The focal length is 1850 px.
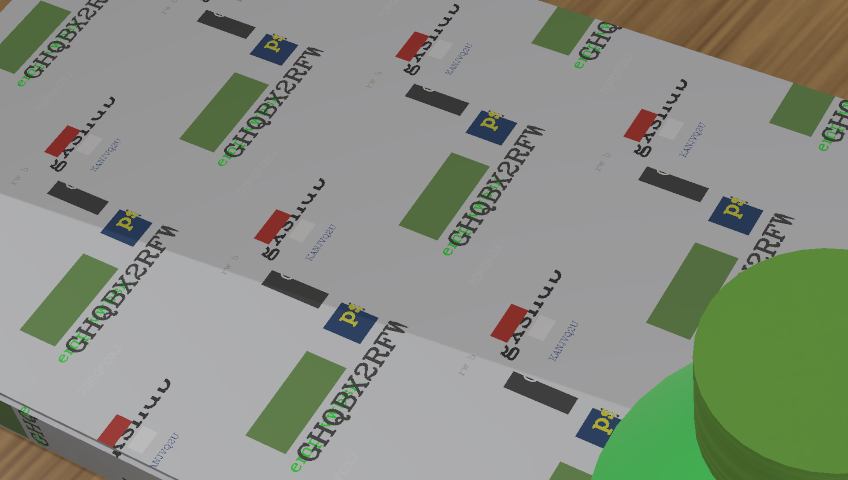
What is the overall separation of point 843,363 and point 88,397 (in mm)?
184

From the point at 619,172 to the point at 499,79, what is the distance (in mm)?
36

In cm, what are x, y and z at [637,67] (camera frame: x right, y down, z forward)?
(4.4, -3.6, 38.3)

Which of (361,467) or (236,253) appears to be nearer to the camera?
(361,467)

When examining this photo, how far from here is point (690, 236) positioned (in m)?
0.354

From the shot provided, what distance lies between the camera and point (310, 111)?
0.388 metres

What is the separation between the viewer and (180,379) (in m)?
0.349

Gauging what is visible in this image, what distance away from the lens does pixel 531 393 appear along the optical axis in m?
0.337

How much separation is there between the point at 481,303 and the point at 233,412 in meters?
0.051

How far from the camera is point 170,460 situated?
0.338 meters

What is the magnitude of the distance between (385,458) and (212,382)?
1.51 inches

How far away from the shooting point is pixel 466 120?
1.248ft

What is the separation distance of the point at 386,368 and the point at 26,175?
0.095m

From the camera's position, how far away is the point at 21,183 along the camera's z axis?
1.264 feet

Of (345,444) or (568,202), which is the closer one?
(345,444)

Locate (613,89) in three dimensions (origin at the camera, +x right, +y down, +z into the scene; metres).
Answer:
(0.039, -0.031, 0.380)

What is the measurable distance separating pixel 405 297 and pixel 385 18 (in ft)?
0.250

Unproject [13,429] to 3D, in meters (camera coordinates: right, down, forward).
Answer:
(-0.080, 0.037, 0.362)

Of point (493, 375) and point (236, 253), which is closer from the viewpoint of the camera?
point (493, 375)

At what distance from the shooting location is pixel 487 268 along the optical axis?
0.356m

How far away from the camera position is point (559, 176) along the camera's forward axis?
36.8 centimetres
